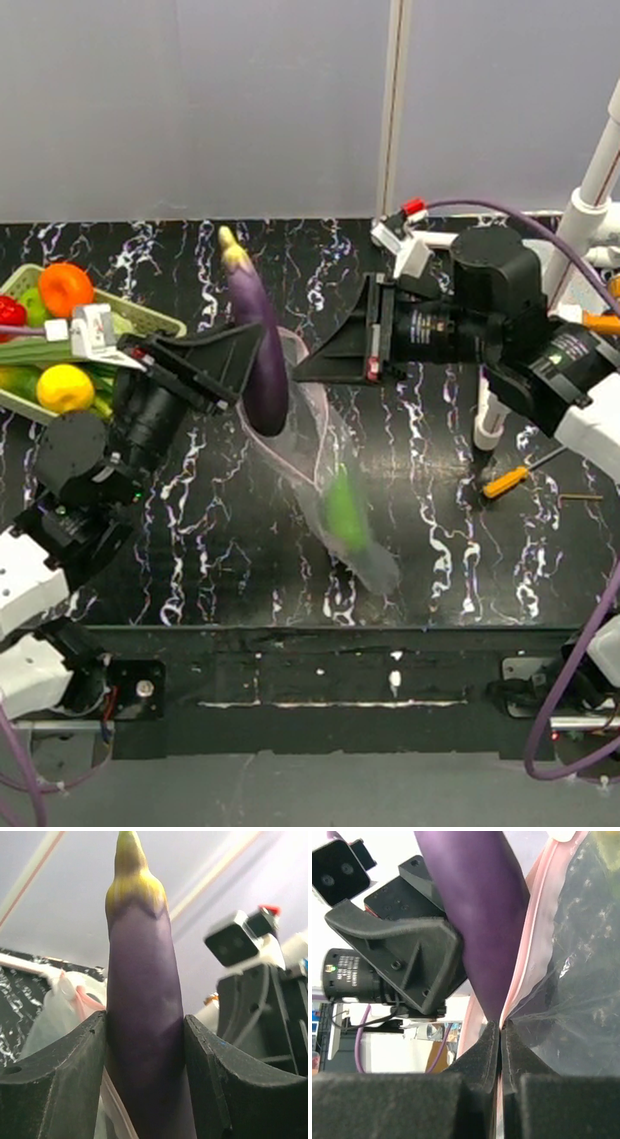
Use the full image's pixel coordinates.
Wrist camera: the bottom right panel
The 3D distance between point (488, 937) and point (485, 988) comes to 29 mm.
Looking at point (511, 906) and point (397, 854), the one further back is point (397, 854).
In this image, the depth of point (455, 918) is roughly 139 mm.
